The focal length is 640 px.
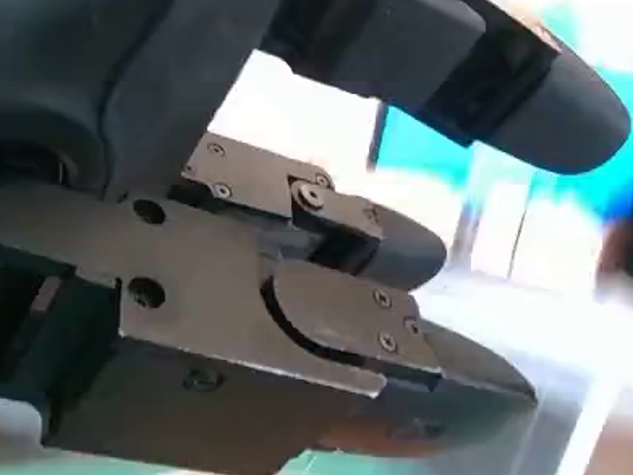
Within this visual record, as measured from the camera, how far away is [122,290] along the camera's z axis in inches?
2.53

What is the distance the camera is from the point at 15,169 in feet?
0.22

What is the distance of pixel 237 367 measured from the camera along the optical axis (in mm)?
68

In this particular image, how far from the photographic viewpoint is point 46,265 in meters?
0.06

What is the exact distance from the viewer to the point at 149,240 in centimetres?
7.2

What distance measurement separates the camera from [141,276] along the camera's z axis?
0.07 metres

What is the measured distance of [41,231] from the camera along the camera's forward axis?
0.06m

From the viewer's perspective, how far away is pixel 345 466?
1.783 feet
